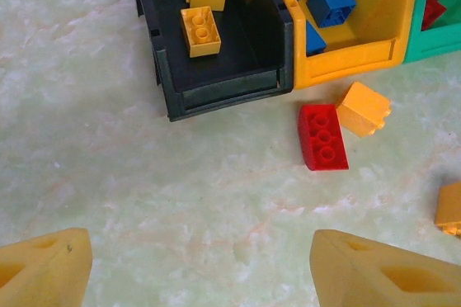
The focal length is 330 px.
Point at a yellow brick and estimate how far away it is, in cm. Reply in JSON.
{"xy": [363, 109], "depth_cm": 29.8}
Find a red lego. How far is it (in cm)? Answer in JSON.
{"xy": [318, 125], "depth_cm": 30.1}
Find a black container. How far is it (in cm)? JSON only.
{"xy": [255, 28], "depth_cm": 33.1}
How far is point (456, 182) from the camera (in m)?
0.308
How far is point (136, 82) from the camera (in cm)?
33.1
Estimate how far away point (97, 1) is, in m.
0.369
